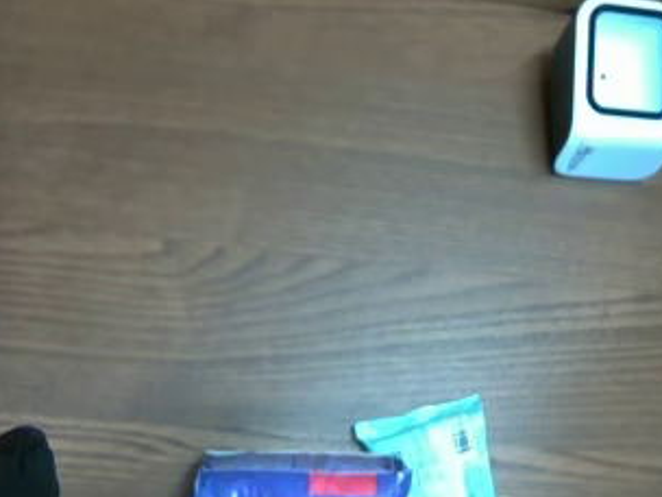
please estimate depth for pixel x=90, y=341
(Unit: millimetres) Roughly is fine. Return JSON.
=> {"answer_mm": 480}
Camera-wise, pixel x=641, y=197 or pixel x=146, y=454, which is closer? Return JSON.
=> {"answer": "pixel x=146, y=454"}
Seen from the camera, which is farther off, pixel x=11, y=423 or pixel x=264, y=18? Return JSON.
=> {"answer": "pixel x=264, y=18"}
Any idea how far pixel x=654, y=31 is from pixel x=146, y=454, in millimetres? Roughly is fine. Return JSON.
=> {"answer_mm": 462}
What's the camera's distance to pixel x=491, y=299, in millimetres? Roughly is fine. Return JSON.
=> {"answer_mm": 513}
